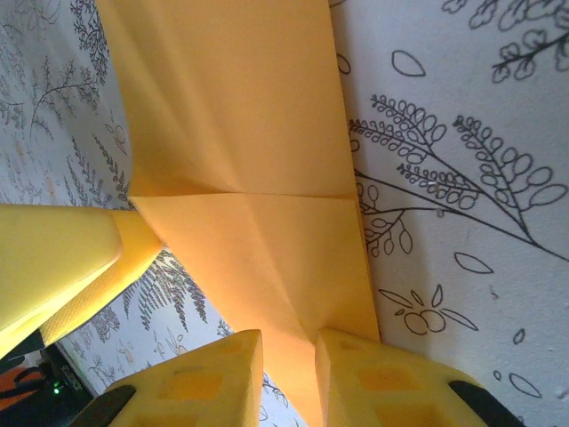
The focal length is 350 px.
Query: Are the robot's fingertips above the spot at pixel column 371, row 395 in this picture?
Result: Yes
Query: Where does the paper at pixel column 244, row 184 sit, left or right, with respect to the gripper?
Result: Left
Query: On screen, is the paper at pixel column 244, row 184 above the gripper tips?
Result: Yes
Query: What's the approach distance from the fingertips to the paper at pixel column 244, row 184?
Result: 1.8 centimeters
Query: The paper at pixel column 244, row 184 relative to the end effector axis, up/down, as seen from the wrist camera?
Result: Up: 4.0 centimeters
